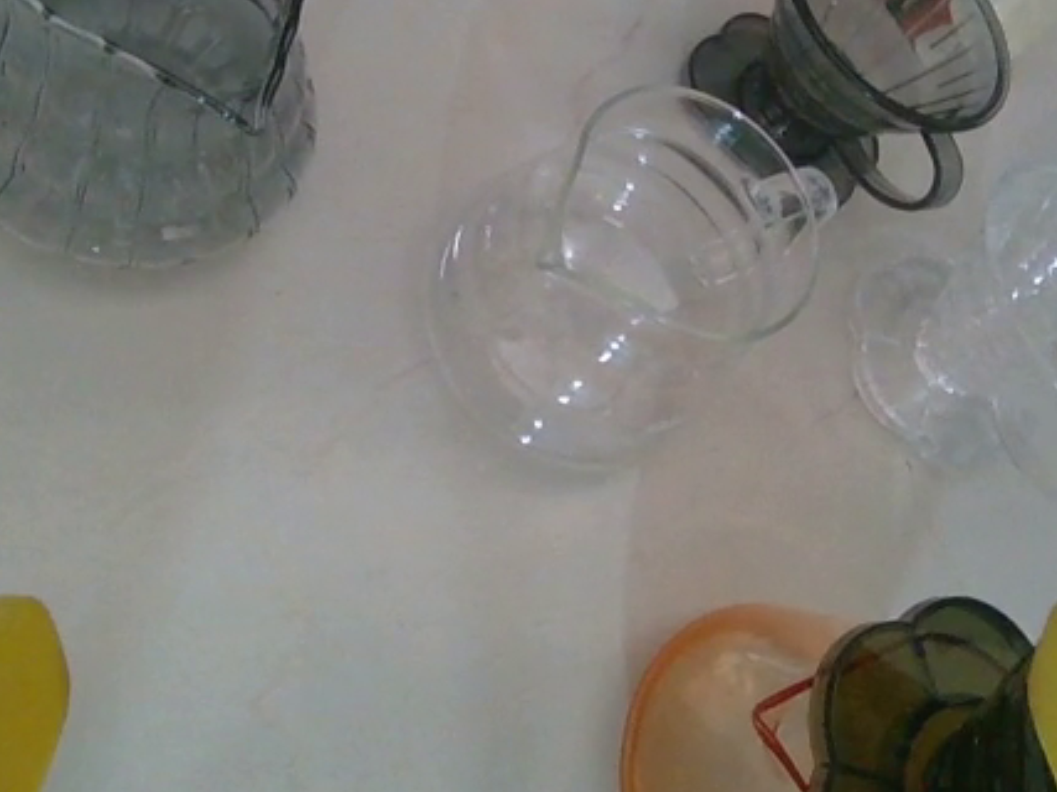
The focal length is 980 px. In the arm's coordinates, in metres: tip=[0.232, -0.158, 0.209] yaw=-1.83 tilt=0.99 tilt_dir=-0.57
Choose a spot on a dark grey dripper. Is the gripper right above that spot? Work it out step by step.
Dark grey dripper: at (880, 28)
Where the gripper would land: (232, 732)
Gap right in the image ≈ 0.221 m
Gap up in the image ≈ 0.270 m
Image right, in the arm's axes = (cos(yaw), sin(yaw)) = (cos(-1.83), sin(-1.83)) = (-0.256, -0.967)
Image up, in the arm's axes = (-sin(yaw), cos(yaw)) = (0.967, -0.256)
Move = gap right * image right + gap up * image up = 0.221 * (-0.256, -0.967) + 0.270 * (0.967, -0.256) = (0.205, -0.283) m
Target = tip + move = (0.232, -0.158) + (0.205, -0.283) = (0.437, -0.441) m
Distance to move = sqrt(0.205^2 + (-0.283)^2) = 0.349 m
Lined up (within 0.02 m)? 0.349 >= 0.02, so no
